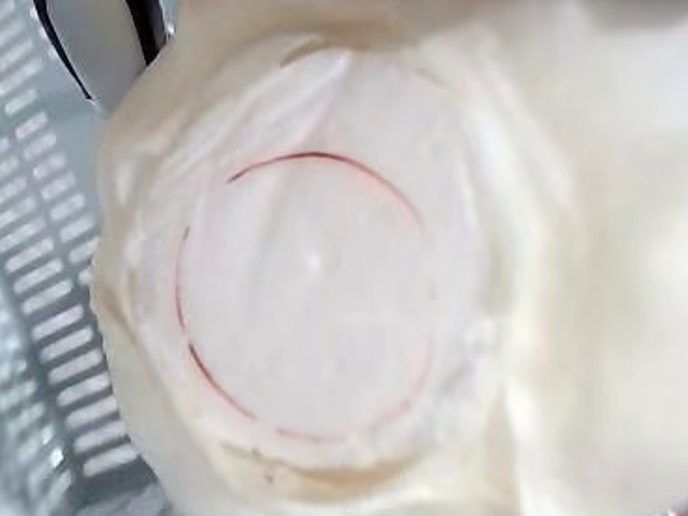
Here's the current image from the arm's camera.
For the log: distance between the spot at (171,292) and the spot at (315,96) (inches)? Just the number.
1.1
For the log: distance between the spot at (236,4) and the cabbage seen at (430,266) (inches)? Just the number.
1.5
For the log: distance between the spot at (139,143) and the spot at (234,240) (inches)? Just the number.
0.7
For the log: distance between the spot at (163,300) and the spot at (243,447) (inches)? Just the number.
0.8
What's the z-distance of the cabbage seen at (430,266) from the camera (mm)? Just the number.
61
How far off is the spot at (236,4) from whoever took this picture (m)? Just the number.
0.063
